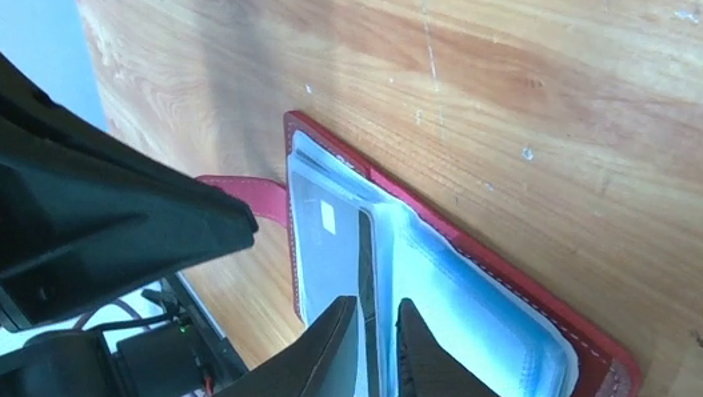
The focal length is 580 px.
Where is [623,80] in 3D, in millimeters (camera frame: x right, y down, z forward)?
(50, -22, 103)

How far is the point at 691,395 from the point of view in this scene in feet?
0.35

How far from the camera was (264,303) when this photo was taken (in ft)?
1.08

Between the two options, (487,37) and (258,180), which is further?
(258,180)

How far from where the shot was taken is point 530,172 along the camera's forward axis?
0.423 feet

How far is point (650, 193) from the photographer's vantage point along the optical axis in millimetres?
104

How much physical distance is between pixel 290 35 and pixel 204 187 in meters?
0.06

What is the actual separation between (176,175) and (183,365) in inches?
11.88

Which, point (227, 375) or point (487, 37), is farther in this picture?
point (227, 375)

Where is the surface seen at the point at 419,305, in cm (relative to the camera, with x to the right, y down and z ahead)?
(2.1, 3.3, 17.3)

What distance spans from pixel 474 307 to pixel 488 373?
18mm

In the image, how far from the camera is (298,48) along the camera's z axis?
0.21 m

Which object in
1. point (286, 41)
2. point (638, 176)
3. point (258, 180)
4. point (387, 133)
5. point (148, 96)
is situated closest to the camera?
point (638, 176)

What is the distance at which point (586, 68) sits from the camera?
0.11m

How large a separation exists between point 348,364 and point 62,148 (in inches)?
4.90

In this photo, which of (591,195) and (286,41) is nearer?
(591,195)

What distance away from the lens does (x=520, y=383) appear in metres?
0.14

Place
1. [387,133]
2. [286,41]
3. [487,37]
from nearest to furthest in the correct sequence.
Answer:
[487,37], [387,133], [286,41]

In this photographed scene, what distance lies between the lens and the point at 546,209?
0.418 feet

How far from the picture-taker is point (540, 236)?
0.13m

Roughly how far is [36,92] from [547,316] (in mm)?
178

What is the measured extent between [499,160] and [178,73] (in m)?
0.26

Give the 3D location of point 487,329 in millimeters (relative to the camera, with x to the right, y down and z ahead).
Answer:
(35, 34, 144)
